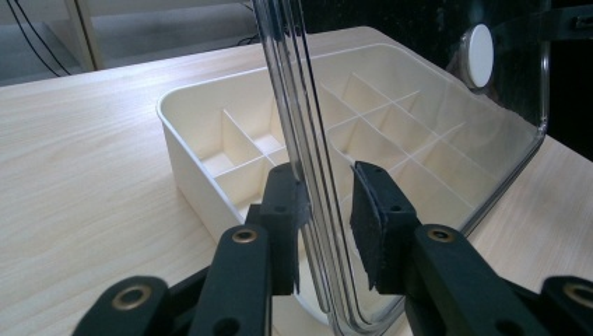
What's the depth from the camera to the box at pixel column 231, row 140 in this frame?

10.5in

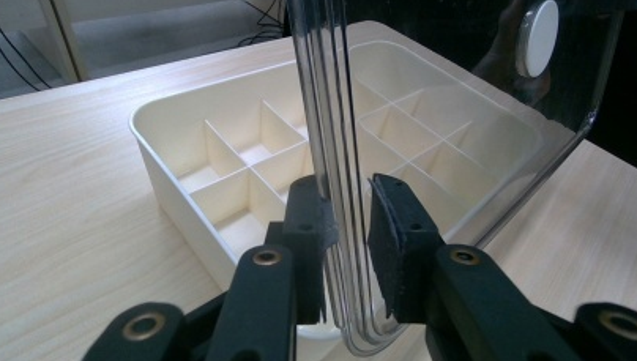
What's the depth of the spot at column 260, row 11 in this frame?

81.6in

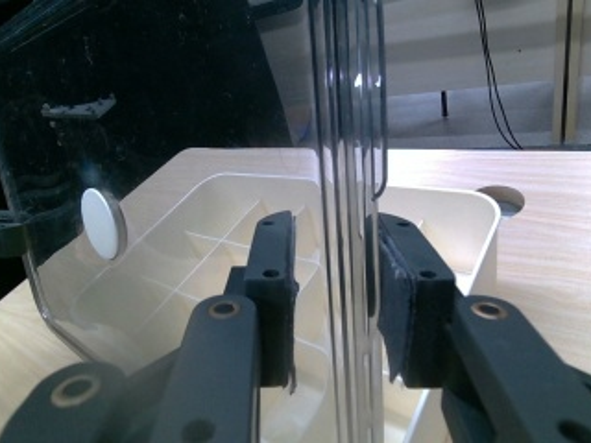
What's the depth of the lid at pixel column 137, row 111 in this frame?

7.3in

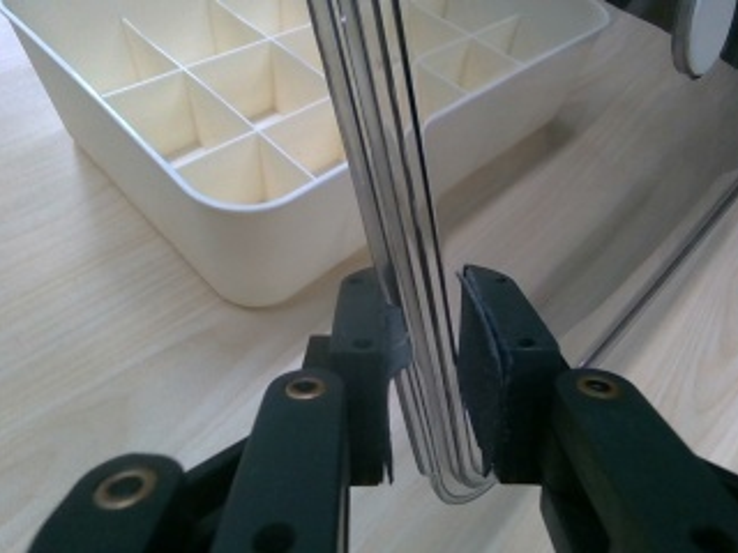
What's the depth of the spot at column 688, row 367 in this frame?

9.8in

